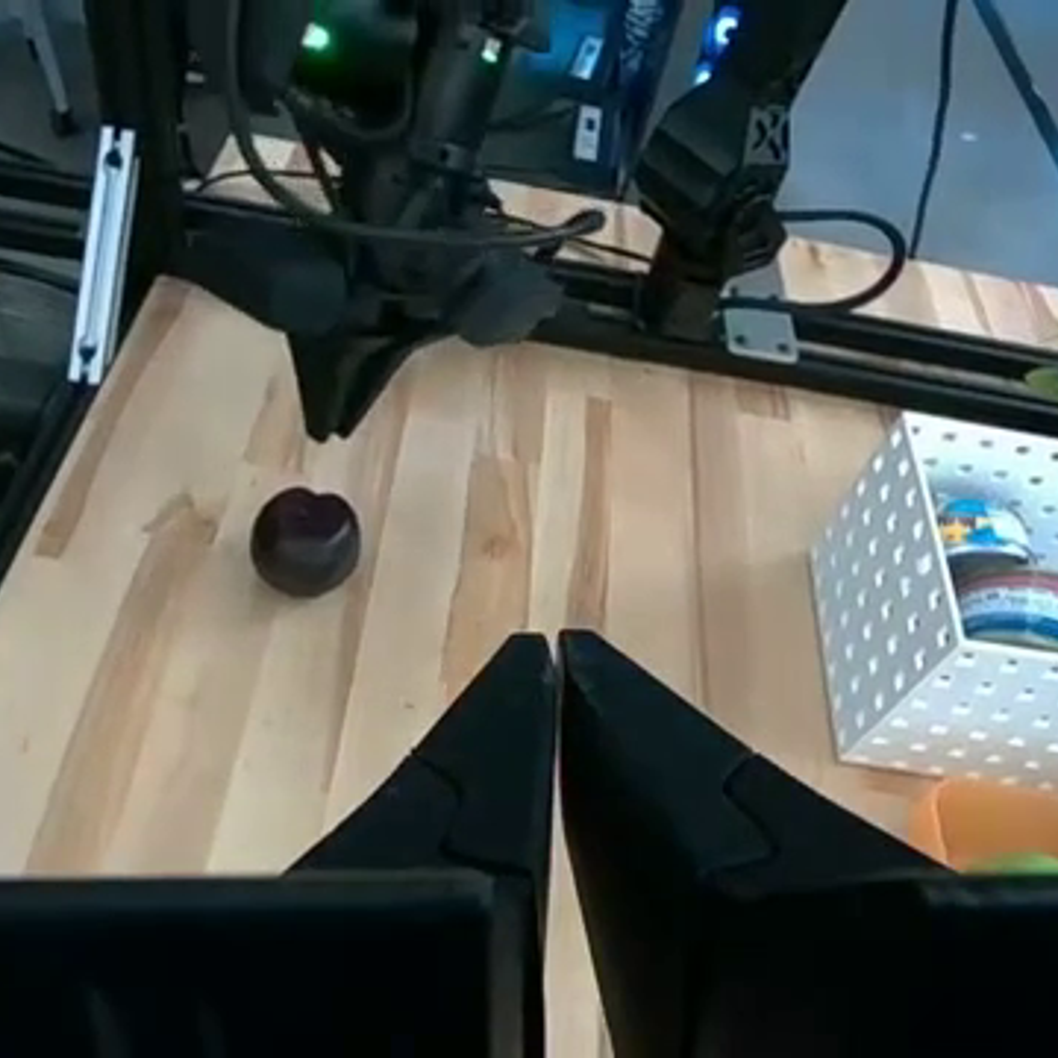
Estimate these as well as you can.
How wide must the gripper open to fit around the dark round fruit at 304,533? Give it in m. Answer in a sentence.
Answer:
To grasp the dark round fruit at 304,533, the gripper must open about 0.055 m.
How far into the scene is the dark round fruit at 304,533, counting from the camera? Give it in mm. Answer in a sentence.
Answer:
The distance from the camera to the dark round fruit at 304,533 is 485 mm.
